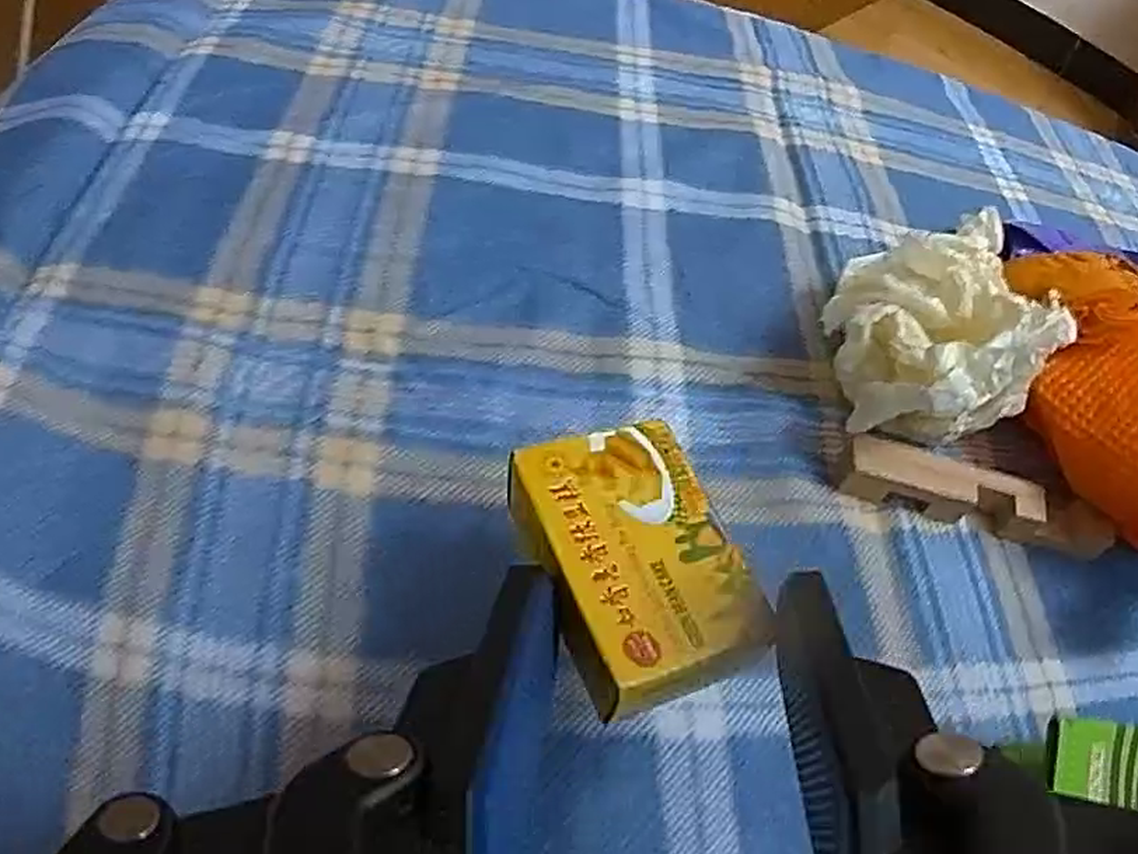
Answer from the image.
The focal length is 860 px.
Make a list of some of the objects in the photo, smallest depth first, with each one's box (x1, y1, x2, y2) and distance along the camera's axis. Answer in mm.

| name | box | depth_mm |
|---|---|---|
| crumpled white paper | [821, 208, 1076, 443] | 179 |
| wooden block | [838, 435, 1114, 558] | 190 |

